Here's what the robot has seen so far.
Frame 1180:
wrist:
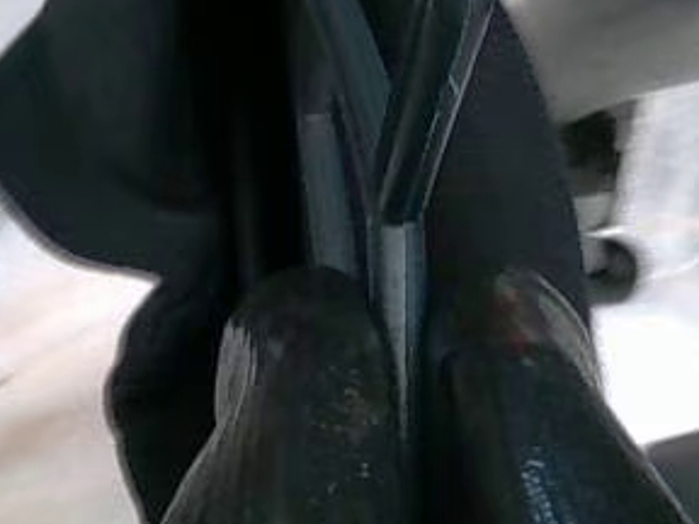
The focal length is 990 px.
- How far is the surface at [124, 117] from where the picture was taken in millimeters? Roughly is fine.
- 154 millimetres.
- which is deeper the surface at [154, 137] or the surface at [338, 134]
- The surface at [154, 137].
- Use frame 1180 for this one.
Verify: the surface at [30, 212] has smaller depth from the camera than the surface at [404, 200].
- Nope.
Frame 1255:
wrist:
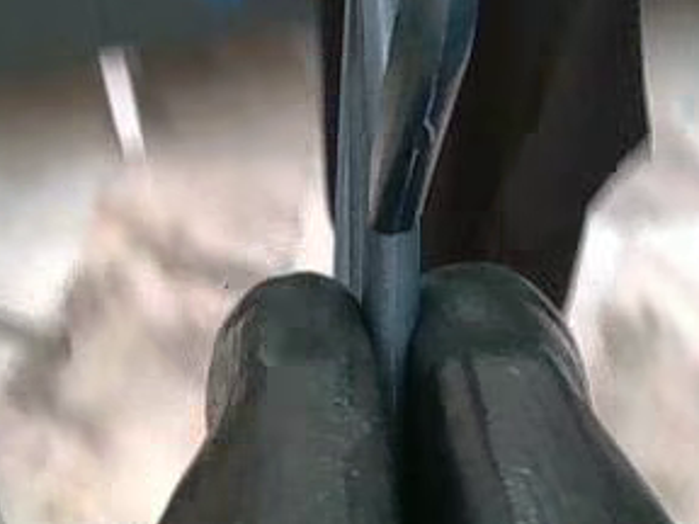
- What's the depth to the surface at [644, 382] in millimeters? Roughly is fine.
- 1106 millimetres.
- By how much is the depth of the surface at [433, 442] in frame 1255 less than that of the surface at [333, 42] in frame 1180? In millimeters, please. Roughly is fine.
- 35 millimetres.
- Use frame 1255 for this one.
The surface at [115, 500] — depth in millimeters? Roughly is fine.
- 1035 millimetres.
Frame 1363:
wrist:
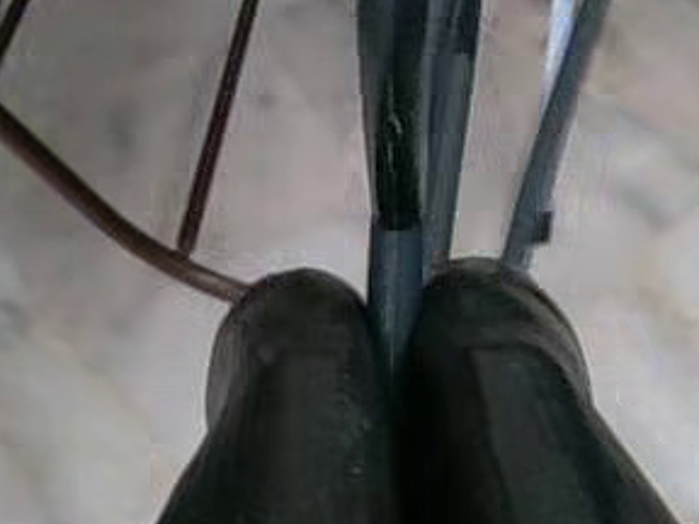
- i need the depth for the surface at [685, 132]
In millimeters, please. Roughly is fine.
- 1044 millimetres.
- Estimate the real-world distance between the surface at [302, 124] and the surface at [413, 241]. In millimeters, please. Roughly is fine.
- 979 millimetres.
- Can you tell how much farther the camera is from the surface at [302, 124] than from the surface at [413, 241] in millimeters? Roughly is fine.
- 967 millimetres.
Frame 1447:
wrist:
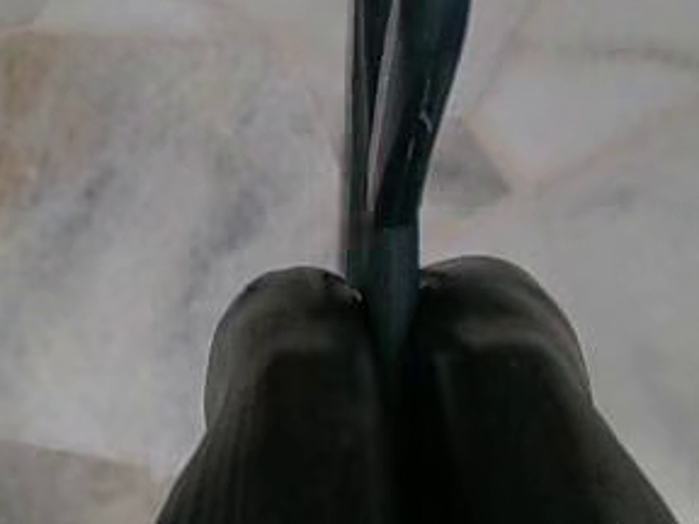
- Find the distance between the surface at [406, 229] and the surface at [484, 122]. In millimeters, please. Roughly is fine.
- 571 millimetres.
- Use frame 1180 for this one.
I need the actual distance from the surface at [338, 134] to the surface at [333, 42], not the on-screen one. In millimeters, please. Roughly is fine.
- 10 millimetres.
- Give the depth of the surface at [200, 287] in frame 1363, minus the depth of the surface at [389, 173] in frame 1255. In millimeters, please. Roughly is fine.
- 758 millimetres.
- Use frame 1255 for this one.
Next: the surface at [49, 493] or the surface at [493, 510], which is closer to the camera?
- The surface at [493, 510].
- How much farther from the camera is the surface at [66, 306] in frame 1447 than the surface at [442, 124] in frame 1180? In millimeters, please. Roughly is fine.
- 655 millimetres.
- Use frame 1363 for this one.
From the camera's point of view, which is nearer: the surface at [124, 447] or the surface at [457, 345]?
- The surface at [457, 345].
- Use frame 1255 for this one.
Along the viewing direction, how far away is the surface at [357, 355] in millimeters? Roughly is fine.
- 77 millimetres.
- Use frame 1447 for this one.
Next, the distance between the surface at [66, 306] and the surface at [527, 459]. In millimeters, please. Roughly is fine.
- 709 millimetres.
